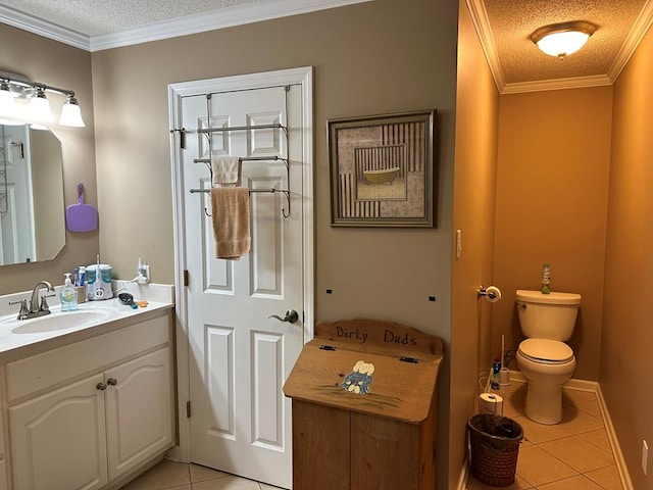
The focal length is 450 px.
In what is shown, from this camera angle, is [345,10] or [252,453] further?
[252,453]

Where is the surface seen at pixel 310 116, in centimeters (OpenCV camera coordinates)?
(-7, -59, 207)

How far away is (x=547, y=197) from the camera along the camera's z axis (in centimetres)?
343

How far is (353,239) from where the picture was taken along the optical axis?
2037mm

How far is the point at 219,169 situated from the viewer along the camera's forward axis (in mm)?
2133

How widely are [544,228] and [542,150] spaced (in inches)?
23.5

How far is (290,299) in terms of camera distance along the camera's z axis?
2195 millimetres

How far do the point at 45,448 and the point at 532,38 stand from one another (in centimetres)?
311

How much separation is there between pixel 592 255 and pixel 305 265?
2.43 meters

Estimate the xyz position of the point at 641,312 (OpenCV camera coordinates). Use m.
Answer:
(1.53, 0.33, 2.16)

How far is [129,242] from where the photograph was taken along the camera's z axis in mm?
2596

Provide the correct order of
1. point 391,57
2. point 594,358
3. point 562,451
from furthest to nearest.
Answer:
point 594,358, point 562,451, point 391,57

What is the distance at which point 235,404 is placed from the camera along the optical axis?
2.37 meters

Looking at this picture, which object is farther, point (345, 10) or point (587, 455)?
point (587, 455)

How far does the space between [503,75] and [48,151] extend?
9.68ft

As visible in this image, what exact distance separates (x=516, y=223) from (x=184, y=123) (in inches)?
102

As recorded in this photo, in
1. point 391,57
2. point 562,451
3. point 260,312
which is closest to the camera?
point 391,57

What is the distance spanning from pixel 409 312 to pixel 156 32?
1.97 metres

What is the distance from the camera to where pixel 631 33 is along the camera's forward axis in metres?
2.38

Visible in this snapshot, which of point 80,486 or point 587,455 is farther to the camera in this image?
point 587,455

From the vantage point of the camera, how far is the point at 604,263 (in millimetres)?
3314

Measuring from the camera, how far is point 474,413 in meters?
2.79

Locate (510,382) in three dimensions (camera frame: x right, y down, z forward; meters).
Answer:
(1.51, 1.13, 3.65)
